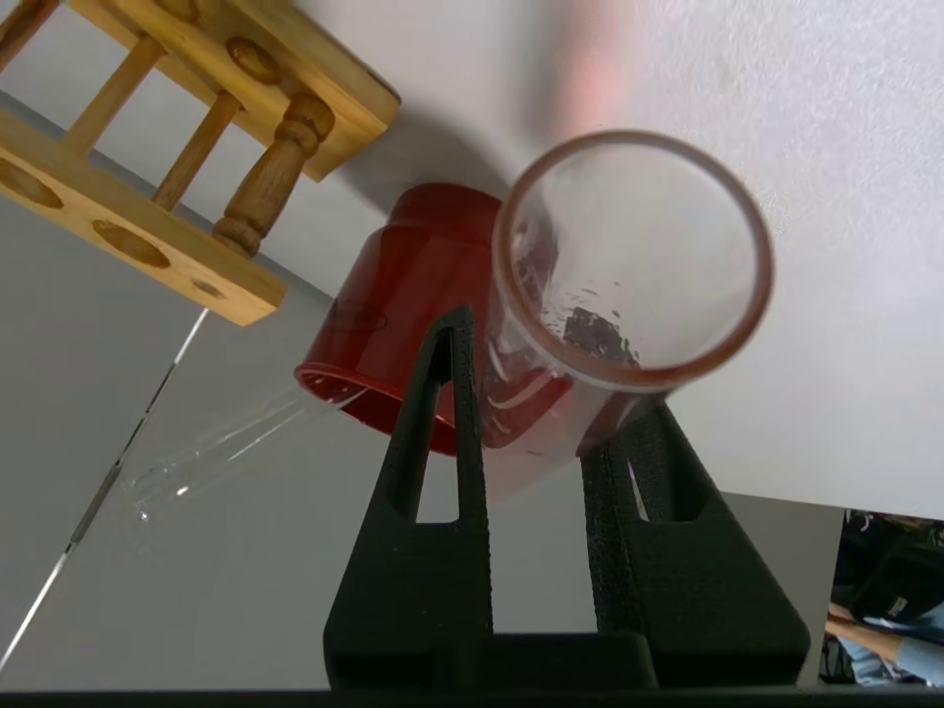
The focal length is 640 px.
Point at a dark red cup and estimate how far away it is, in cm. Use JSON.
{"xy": [418, 276], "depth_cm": 22.9}
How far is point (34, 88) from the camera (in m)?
0.313
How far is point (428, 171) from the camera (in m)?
0.248
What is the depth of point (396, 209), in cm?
25.8
